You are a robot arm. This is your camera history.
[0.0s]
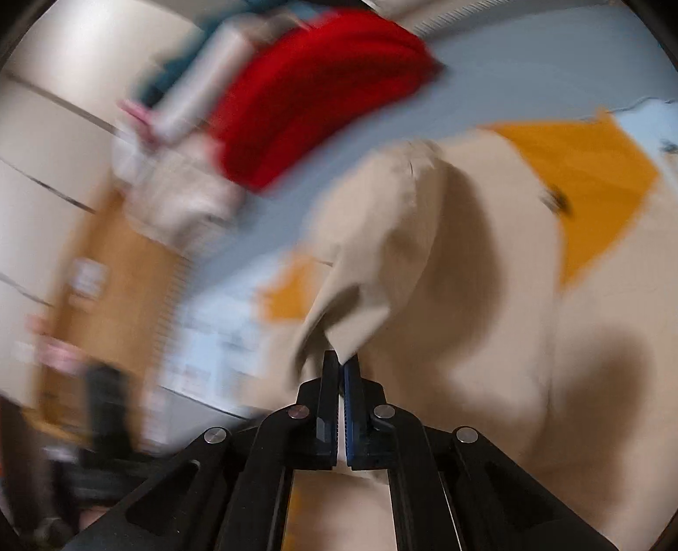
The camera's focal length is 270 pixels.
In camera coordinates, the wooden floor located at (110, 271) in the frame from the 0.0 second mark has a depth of eighty-three centimetres.
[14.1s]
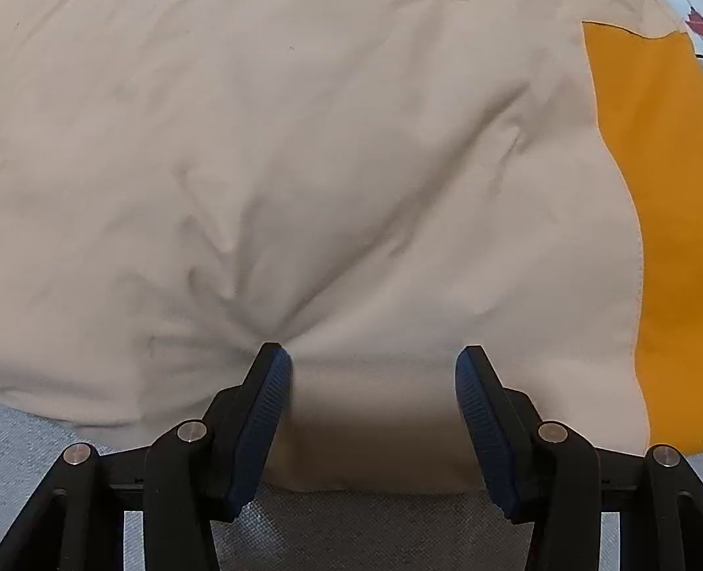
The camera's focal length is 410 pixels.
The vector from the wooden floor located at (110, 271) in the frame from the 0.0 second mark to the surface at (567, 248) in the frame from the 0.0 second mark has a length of one hundred thirty-four centimetres.
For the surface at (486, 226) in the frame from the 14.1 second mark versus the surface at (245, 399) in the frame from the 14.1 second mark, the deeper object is the surface at (486, 226) in the frame from the 14.1 second mark.
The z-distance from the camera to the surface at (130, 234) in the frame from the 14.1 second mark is thirteen centimetres.
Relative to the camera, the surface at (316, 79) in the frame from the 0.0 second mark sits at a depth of forty-two centimetres.
